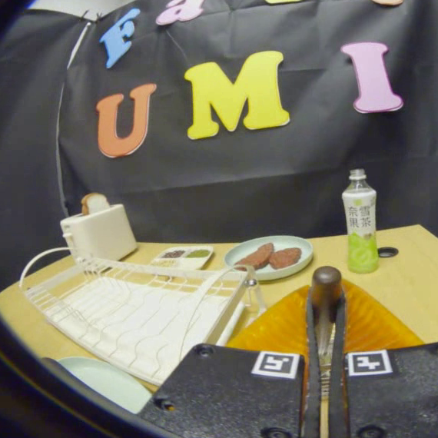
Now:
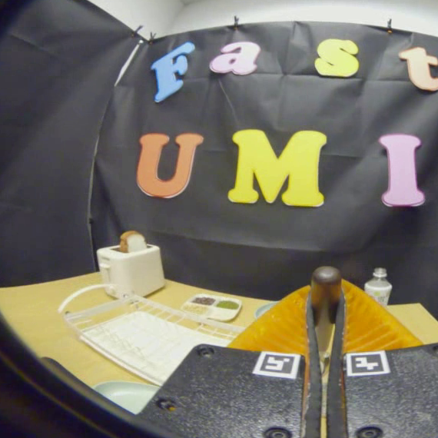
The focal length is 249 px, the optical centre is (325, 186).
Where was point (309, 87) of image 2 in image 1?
[259, 16]
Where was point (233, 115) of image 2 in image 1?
[183, 57]
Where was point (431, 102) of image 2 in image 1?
[393, 14]
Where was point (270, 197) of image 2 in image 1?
[231, 125]
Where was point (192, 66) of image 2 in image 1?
[139, 27]
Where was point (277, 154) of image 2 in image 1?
[232, 80]
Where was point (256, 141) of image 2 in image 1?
[208, 73]
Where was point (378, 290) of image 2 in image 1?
[358, 197]
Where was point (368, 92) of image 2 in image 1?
[323, 11]
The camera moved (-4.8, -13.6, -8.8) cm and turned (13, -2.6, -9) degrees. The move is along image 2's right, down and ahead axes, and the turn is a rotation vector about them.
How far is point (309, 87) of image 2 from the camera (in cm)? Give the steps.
In image 1: (259, 16)
Lens distortion: too large to triangulate
Depth ≈ 94.1 cm
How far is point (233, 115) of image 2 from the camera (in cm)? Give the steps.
In image 1: (183, 57)
Lens distortion: too large to triangulate
Depth ≈ 90.2 cm
